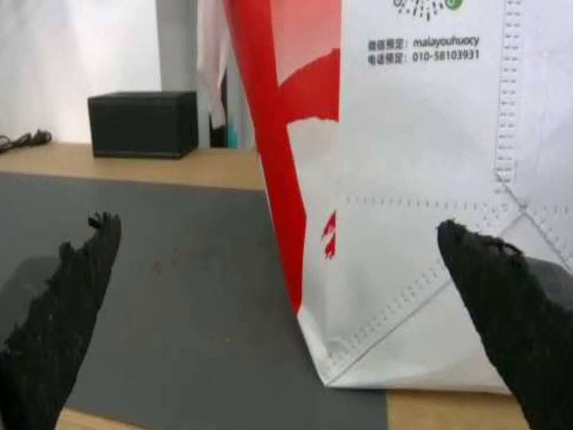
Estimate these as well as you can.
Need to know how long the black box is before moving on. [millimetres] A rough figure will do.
about 227 mm
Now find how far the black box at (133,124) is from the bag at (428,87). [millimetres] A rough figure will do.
about 674 mm
